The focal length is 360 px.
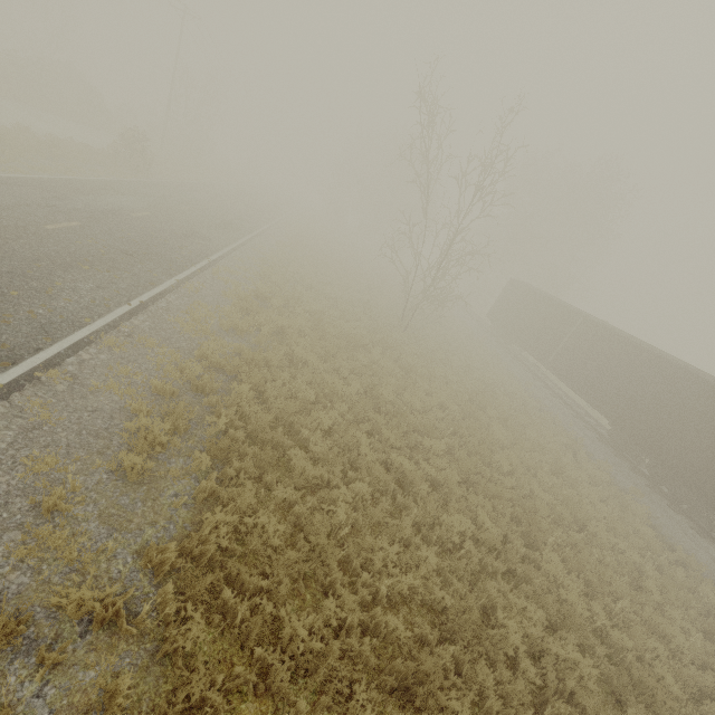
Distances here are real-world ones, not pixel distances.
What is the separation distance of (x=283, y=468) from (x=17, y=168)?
16955mm

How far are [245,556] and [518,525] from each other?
279 inches

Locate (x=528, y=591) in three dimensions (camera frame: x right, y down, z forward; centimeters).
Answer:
(351, 479, 732)

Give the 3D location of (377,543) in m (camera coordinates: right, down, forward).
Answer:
(0.35, 3.31, 6.37)

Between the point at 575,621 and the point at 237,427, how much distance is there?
756 centimetres

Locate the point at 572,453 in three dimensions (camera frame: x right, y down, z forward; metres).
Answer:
(9.59, 4.26, 15.94)

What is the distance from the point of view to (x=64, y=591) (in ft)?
12.1

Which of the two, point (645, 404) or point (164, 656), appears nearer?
point (164, 656)

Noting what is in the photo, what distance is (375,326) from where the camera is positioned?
17312mm

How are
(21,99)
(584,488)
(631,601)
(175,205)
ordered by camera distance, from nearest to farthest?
(631,601), (584,488), (175,205), (21,99)

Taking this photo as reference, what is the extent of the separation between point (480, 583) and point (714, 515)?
39.6 feet

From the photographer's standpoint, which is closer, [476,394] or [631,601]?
[631,601]

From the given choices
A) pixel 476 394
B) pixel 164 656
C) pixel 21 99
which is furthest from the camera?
pixel 21 99

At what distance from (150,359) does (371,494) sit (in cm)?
589

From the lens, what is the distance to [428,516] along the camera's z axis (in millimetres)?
7551

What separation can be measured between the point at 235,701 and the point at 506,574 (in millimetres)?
6007

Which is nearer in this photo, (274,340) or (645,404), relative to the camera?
(274,340)

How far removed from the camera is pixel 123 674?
3754 mm

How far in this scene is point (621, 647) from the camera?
23.4 ft

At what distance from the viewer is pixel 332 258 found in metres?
28.1
